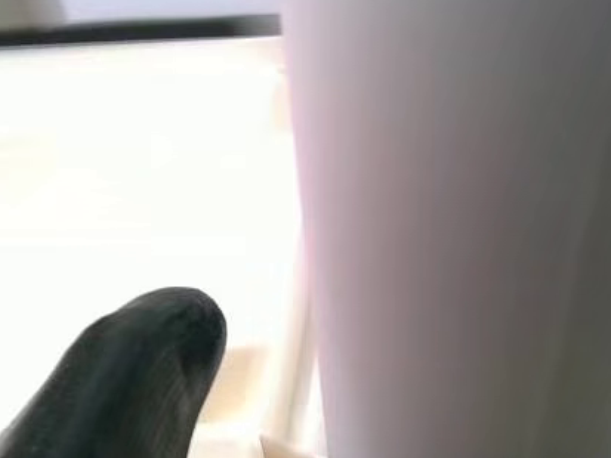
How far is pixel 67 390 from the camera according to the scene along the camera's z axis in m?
0.068

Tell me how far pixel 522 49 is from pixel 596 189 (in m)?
0.014

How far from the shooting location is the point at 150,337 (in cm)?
7.7

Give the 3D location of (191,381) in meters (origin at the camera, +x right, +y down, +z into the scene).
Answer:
(-0.015, 0.020, 0.081)

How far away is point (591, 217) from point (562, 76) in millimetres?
13

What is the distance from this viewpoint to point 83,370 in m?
0.070

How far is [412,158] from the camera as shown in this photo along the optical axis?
0.062 metres

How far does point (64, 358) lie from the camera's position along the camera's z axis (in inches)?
2.93

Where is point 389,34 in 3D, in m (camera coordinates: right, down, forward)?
(0.009, -0.020, 0.061)

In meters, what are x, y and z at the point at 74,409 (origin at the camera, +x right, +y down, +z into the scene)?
(-0.025, 0.019, 0.065)

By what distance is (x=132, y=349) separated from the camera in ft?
0.243

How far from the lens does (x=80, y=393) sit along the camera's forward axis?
6.7 centimetres

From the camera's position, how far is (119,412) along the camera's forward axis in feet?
0.220

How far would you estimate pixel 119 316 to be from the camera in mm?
83
